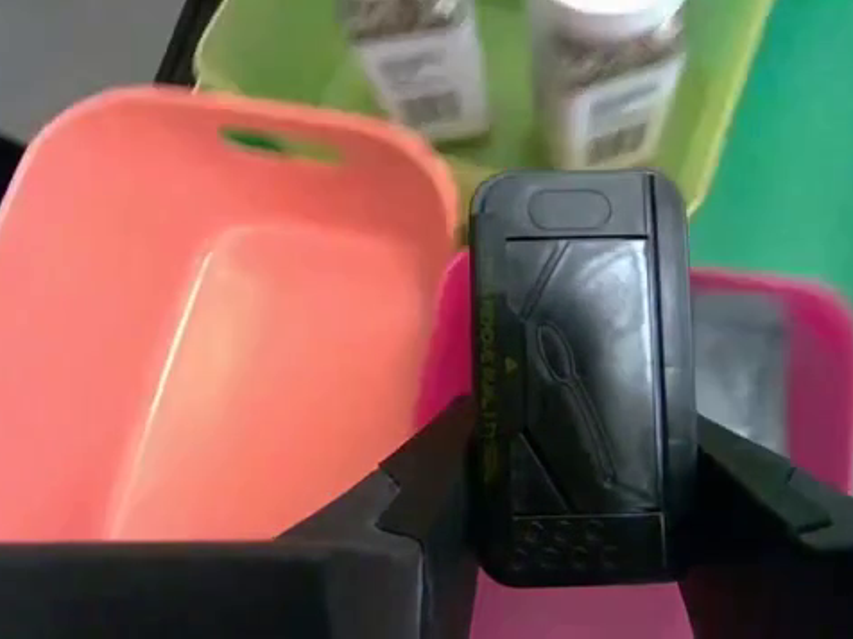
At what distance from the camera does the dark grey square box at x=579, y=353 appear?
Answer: 0.081 m
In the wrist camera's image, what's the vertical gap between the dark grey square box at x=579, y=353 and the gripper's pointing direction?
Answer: up 0.023 m
